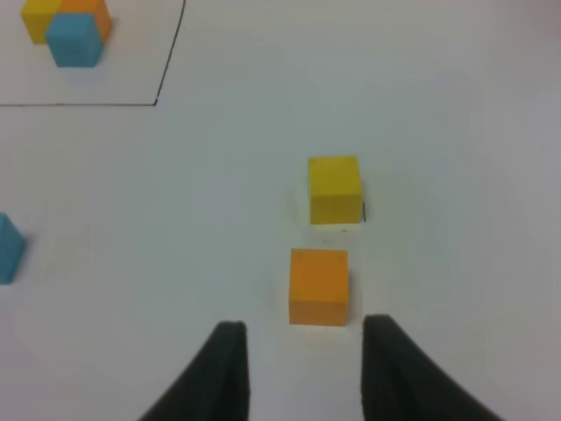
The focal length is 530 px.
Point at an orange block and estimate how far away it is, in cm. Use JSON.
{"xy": [318, 296], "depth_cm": 35.6}
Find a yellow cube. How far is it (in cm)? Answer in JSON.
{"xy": [336, 184], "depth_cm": 41.1}
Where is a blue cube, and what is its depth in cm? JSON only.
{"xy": [73, 35], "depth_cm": 52.8}
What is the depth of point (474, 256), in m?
0.41
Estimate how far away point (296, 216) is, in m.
0.44
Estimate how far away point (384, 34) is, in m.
0.59
